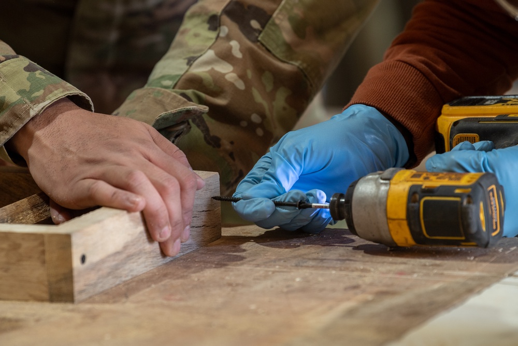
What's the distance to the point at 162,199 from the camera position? 599 millimeters
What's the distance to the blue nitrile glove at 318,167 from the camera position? 707 millimeters
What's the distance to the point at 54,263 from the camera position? 546 millimeters
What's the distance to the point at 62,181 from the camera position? 625 millimeters
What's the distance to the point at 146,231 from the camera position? 597 millimeters
